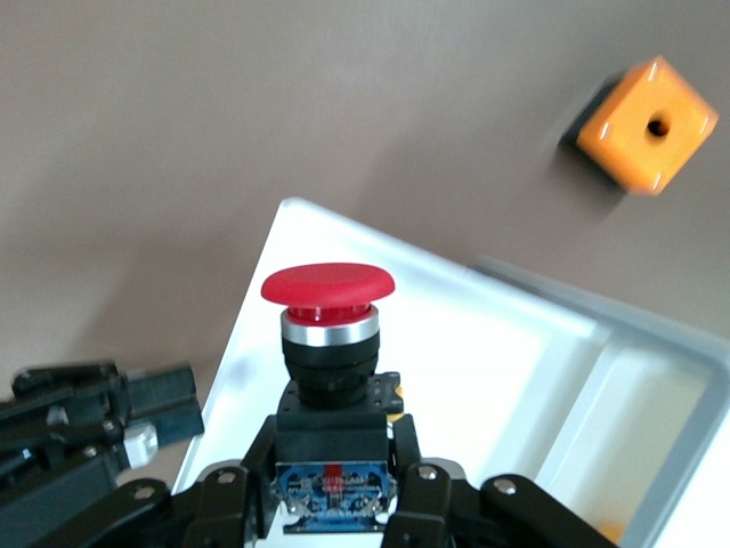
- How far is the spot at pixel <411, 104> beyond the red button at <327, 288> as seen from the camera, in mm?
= 275
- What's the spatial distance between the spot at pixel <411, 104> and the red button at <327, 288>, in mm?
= 322
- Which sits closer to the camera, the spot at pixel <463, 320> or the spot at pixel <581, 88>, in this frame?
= spot at pixel <463, 320>
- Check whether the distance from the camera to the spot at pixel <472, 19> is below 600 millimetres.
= yes
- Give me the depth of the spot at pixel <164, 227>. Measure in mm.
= 409
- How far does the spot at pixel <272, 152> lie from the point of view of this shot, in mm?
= 402
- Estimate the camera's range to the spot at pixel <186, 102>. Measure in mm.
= 387
